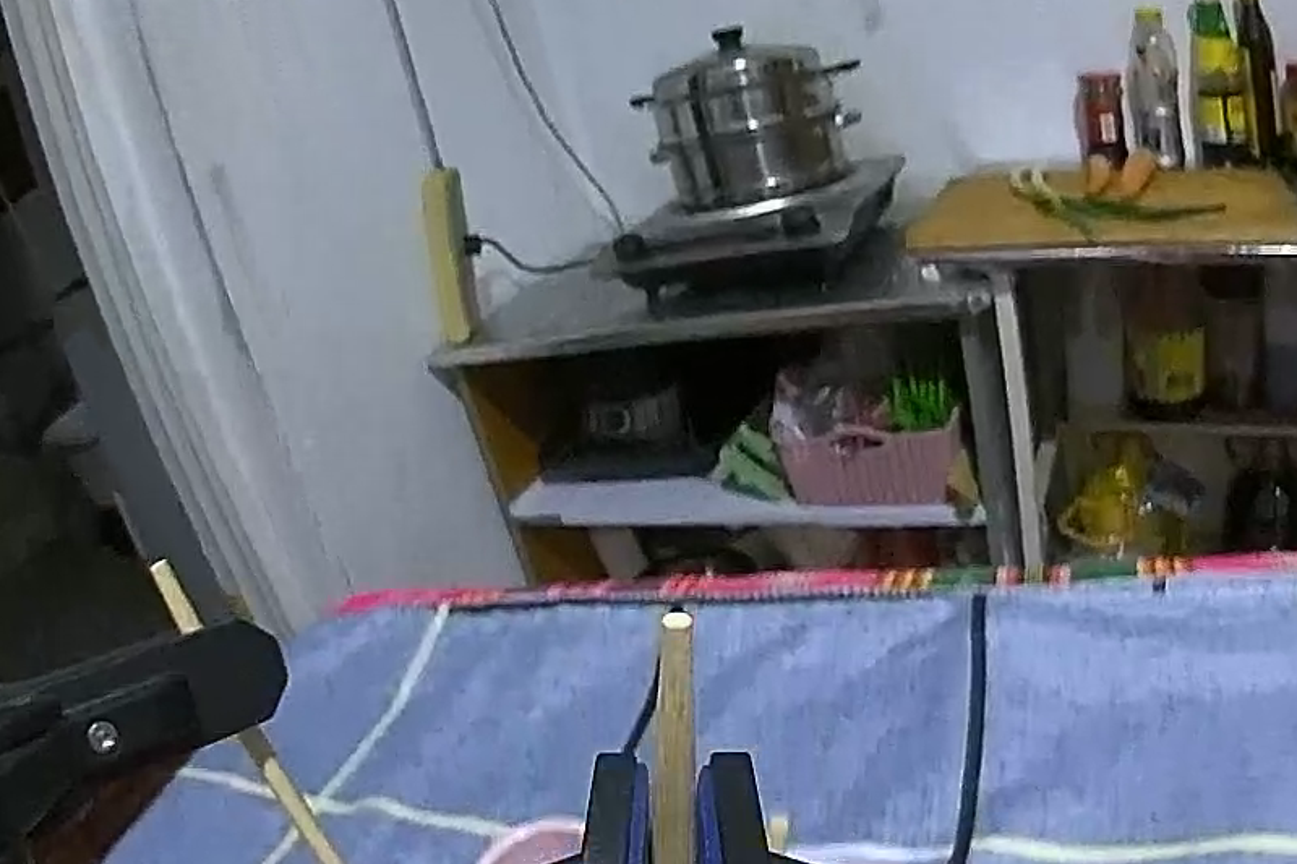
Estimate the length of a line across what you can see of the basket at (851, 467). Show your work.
True size: about 21.1 cm
Opposite edges: (785, 473), (955, 459)
Size in the image = sqrt((955 - 785)^2 + (473 - 459)^2) = 171 px
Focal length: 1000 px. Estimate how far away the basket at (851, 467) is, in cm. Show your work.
Depth = focal length * true size / size in the image = 1000 * 21.1 / 171 = 123.4 cm
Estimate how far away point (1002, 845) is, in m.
0.351
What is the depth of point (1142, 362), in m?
1.243
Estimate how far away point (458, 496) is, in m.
1.399
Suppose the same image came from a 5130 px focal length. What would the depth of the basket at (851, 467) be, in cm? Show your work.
Depth = focal length * true size / size in the image = 5130 * 21.1 / 171 = 633.0 cm
